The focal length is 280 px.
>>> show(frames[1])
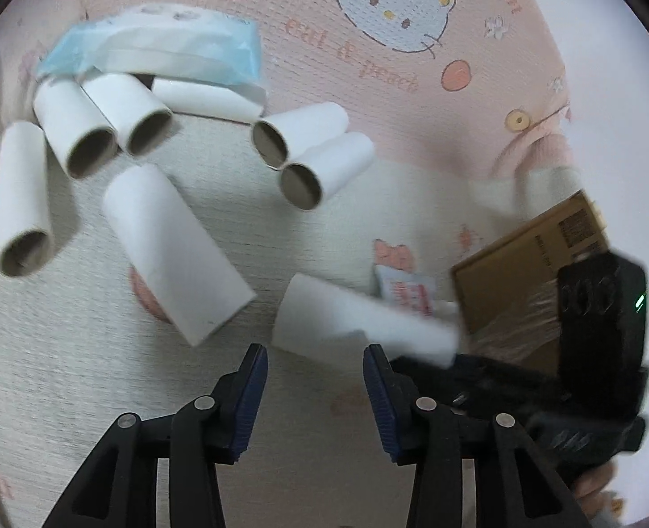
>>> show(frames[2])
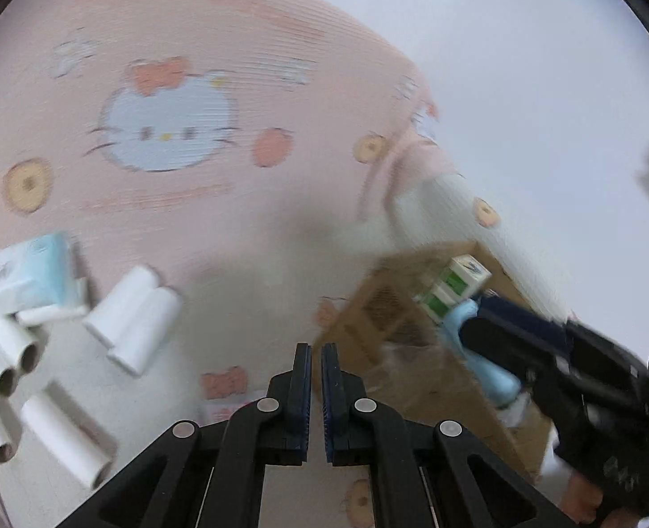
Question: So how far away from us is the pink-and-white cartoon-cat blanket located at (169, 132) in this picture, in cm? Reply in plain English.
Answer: By my estimate, the pink-and-white cartoon-cat blanket located at (169, 132) is 26.5 cm from the camera.

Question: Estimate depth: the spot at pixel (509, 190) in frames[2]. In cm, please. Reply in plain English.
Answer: In camera coordinates, the spot at pixel (509, 190) in frames[2] has a depth of 46.1 cm.

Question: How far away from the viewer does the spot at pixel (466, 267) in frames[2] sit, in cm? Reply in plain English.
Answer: The spot at pixel (466, 267) in frames[2] has a depth from the camera of 37.8 cm.

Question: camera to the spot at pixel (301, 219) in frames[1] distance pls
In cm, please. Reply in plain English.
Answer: Relative to the camera, the spot at pixel (301, 219) in frames[1] sits at a depth of 22.4 cm.

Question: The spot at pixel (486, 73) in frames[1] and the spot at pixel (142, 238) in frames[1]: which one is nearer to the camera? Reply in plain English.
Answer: From the camera's viewpoint, the closer of the spot at pixel (486, 73) in frames[1] and the spot at pixel (142, 238) in frames[1] is the spot at pixel (142, 238) in frames[1].

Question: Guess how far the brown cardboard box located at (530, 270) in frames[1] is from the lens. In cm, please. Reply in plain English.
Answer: The brown cardboard box located at (530, 270) in frames[1] has a depth from the camera of 22.2 cm.

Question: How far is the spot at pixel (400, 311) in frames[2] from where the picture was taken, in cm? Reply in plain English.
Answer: The camera is separated from the spot at pixel (400, 311) in frames[2] by 21.4 cm.

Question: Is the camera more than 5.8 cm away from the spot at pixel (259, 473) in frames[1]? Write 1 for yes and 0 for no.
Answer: 1

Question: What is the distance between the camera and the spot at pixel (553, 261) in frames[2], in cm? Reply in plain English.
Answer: The distance from the camera to the spot at pixel (553, 261) in frames[2] is 39.3 cm.

